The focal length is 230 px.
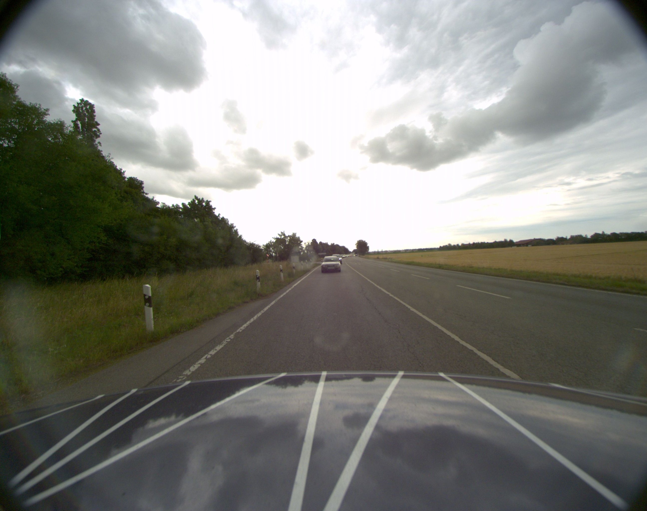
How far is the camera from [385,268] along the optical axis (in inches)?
952

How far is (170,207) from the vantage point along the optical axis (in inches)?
1431

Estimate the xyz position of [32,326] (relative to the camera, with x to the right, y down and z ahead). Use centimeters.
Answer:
(-634, 149, 493)

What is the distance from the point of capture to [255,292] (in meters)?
9.35

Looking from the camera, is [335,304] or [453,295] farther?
[453,295]

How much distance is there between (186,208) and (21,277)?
1214 inches

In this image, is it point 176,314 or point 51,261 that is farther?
point 51,261

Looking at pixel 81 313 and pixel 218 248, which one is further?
pixel 218 248

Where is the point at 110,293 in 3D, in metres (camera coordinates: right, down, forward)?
(-9.29, 1.53, 9.83)

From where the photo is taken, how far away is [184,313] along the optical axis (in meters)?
7.43

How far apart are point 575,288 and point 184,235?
83.0 ft

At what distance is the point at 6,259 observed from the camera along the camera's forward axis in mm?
10121

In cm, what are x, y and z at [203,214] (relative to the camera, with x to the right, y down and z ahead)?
(-1934, -699, 3620)

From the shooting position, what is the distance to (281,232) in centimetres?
6845

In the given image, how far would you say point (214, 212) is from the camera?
38837 mm

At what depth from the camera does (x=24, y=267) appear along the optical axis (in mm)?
10957

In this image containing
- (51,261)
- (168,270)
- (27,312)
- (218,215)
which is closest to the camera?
(27,312)

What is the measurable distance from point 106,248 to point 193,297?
1120 centimetres

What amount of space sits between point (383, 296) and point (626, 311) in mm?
6266

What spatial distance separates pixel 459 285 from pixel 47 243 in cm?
1874

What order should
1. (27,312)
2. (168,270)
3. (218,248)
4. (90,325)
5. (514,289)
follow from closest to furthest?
(90,325)
(27,312)
(514,289)
(168,270)
(218,248)

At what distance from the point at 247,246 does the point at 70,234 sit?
24.5 meters

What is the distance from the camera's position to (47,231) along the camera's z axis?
11069 mm
